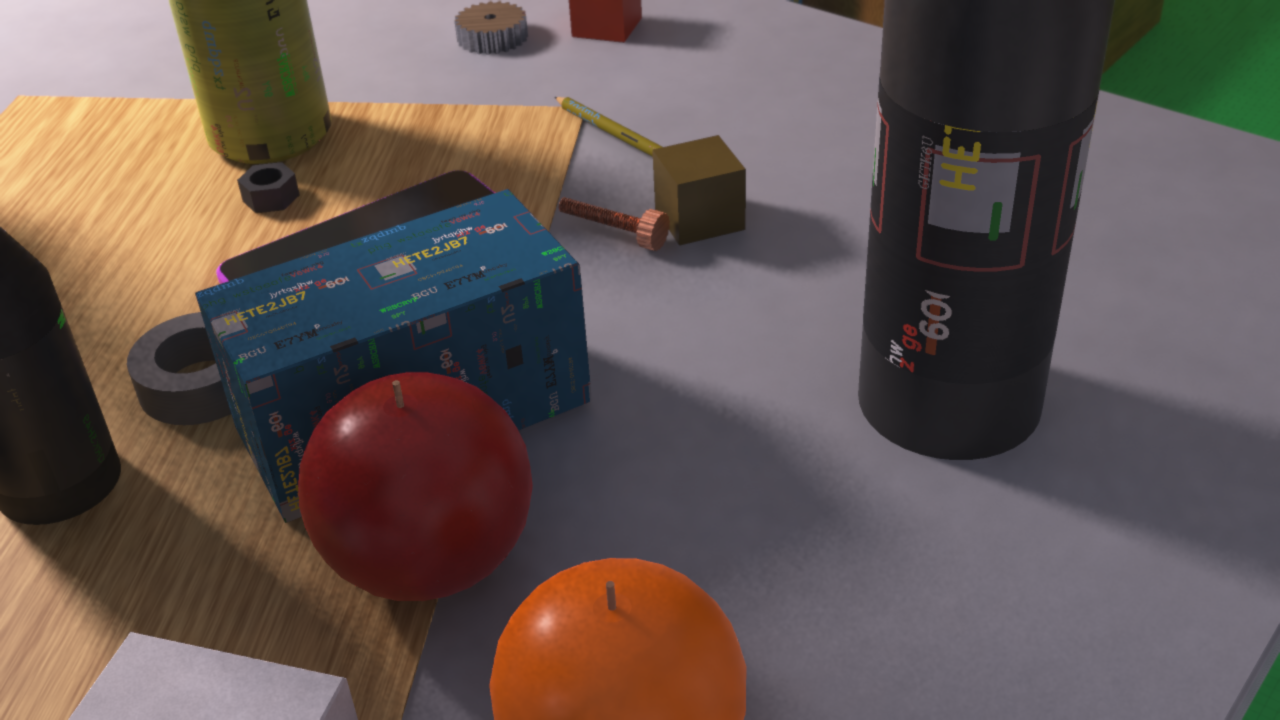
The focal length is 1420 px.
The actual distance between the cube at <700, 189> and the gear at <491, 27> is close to 24.5 cm.
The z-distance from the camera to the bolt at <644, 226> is 68.0 cm.
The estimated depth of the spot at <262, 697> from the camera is 42.8 cm.
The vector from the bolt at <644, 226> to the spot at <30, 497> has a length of 29.6 cm.
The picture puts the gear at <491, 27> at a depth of 85.7 cm.
